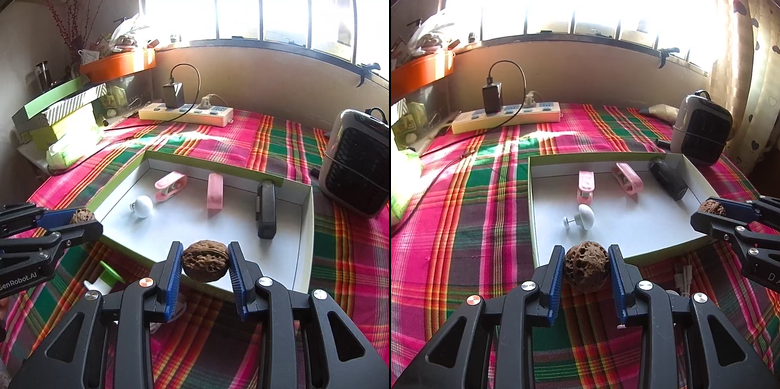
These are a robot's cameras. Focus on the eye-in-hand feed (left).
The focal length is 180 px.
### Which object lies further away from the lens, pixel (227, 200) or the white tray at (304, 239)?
pixel (227, 200)

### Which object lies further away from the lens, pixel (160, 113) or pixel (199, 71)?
pixel (199, 71)

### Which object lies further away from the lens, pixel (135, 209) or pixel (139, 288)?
pixel (135, 209)

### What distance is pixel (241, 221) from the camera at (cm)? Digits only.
20.5

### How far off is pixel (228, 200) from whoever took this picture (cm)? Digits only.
23.0

